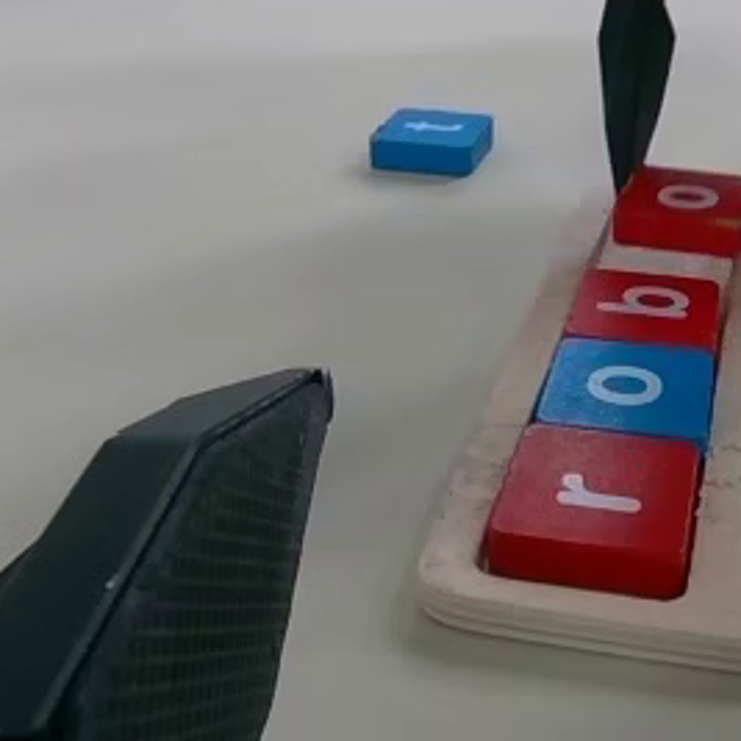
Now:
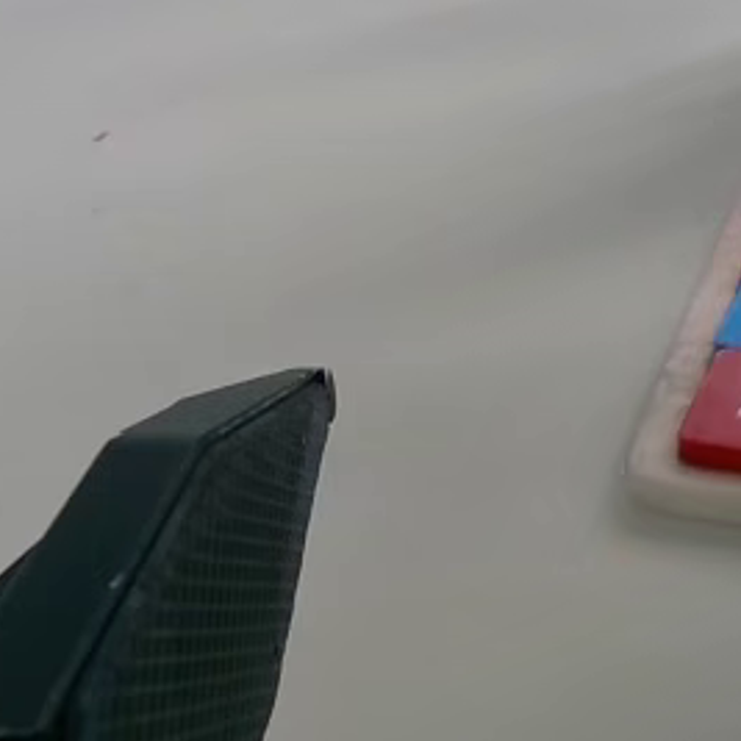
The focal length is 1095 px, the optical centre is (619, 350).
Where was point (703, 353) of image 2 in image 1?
[510, 434]
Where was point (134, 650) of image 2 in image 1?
on the gripper
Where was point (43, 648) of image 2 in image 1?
on the gripper
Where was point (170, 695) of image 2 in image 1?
on the gripper
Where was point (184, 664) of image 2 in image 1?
on the gripper
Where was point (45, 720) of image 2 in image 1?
on the gripper
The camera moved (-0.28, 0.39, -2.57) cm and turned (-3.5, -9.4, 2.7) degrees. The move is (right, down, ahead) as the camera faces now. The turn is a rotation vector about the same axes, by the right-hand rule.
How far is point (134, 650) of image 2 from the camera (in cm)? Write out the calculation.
In image 1: it moves with the camera, so can't triangulate
Depth ≈ 6.3 cm
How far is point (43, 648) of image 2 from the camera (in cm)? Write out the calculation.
In image 1: it moves with the camera, so can't triangulate
Depth ≈ 6.0 cm
